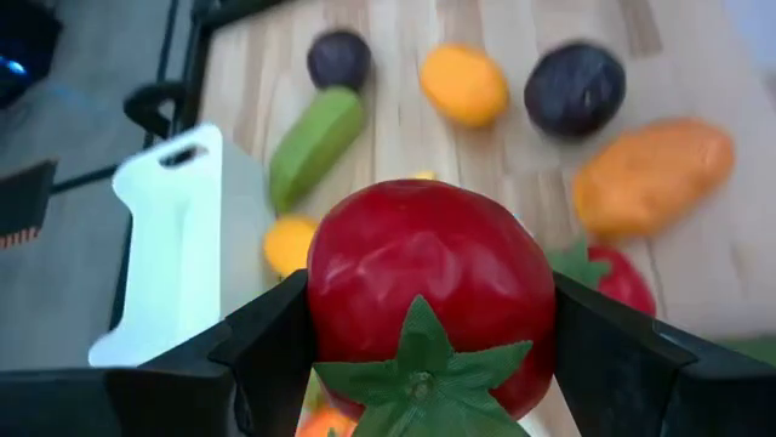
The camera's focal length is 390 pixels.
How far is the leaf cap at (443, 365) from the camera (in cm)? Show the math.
Physical size: about 4.3 cm
Edges: (314, 365), (519, 365)
Apparent size = 519 - 314 = 205 px
Distance = focal length * physical size / apparent size = 390 * 4.3 / 205 = 8.2 cm
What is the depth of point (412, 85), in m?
0.381
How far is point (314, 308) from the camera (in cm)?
8.8
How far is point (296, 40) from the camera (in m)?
0.469
